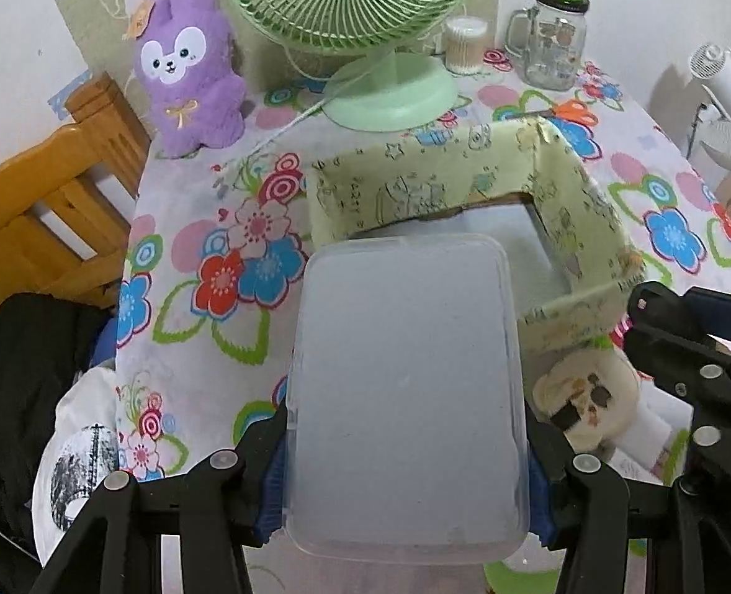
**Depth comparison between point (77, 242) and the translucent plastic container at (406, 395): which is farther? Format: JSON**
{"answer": "point (77, 242)"}

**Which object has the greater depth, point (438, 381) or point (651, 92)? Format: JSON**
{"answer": "point (651, 92)"}

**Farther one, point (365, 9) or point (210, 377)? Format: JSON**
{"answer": "point (210, 377)"}

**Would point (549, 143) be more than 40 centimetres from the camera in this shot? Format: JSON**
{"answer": false}

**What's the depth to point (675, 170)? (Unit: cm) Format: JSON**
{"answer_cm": 33.6}

